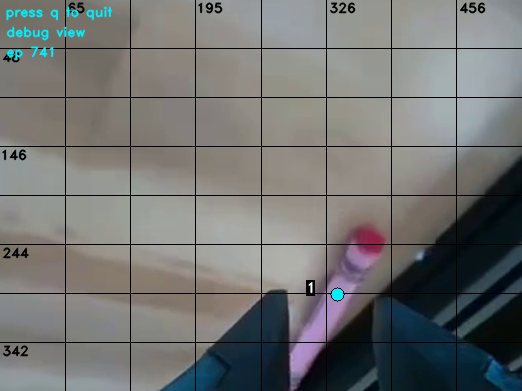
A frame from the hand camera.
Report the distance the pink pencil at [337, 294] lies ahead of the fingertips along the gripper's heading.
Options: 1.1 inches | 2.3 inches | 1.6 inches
1.6 inches
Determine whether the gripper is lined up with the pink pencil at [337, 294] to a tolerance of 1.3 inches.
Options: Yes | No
Yes
